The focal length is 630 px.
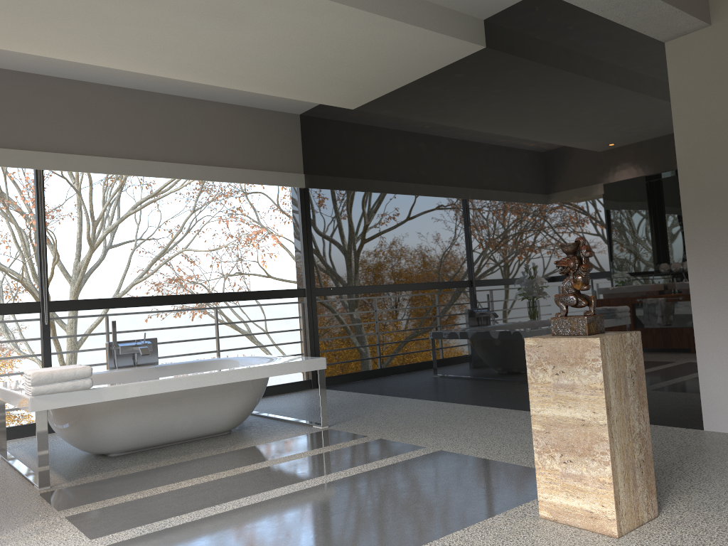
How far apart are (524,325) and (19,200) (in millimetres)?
5407

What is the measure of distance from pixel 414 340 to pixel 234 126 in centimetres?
287

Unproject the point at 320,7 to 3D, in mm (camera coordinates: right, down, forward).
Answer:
(-280, -1660, 4038)

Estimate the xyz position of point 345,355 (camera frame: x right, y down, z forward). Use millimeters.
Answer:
(-183, 901, 6375)

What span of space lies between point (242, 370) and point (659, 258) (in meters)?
2.73

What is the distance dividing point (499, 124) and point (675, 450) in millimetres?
2606

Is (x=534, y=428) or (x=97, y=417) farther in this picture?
(x=97, y=417)

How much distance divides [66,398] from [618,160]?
362 cm

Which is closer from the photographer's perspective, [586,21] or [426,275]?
[586,21]

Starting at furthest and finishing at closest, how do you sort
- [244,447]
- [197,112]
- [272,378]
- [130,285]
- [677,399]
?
[130,285] > [272,378] > [197,112] > [244,447] > [677,399]

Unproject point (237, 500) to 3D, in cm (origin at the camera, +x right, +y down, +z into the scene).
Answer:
(-59, 109, 295)

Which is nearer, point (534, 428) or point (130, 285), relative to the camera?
point (534, 428)

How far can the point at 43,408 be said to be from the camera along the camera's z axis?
11.2 ft

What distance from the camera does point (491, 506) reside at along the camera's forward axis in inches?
103

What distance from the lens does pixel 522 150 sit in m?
4.63

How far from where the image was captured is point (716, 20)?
3572 millimetres

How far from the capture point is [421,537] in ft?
7.67

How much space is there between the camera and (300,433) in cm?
443

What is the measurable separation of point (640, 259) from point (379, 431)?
6.67 ft

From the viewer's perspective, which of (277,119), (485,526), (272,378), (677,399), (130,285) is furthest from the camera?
(130,285)

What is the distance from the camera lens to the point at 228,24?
418 centimetres

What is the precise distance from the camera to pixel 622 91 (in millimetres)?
4018

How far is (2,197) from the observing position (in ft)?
49.3
